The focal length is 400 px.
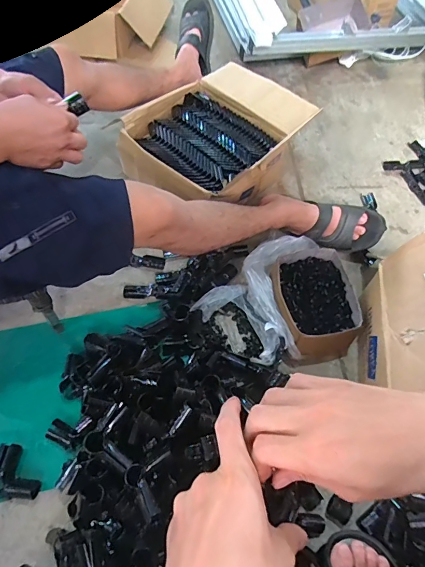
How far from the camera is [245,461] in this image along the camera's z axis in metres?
0.289

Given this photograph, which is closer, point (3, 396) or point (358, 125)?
point (3, 396)

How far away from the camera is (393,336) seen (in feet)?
2.263

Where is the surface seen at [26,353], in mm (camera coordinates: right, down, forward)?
(-360, 135, 773)

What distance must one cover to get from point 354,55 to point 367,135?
13.78 inches

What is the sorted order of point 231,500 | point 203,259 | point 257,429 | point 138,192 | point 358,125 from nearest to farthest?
point 231,500, point 257,429, point 138,192, point 203,259, point 358,125

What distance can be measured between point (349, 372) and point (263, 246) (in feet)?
1.042

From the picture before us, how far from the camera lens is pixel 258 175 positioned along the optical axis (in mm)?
934

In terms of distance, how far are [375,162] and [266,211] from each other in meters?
0.495

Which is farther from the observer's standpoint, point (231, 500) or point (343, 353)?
point (343, 353)

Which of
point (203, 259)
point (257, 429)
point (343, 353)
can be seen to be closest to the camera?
point (257, 429)

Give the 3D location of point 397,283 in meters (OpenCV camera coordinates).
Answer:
(0.334, 0.000, 0.720)

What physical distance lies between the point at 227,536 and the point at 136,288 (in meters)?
0.655

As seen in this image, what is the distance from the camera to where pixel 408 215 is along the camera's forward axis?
104.9 cm

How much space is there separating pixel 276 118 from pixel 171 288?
20.64 inches

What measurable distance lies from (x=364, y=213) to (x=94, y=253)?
612 millimetres

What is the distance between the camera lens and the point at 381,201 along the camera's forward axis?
1.064 metres

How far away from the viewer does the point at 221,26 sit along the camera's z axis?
147.8 cm

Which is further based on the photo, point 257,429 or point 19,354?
point 19,354

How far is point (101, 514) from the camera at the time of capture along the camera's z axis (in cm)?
59.8

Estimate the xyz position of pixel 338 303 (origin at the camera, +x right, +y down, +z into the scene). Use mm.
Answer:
(262, 42, 832)

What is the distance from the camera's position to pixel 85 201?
568 millimetres

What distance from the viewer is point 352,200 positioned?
1051 mm
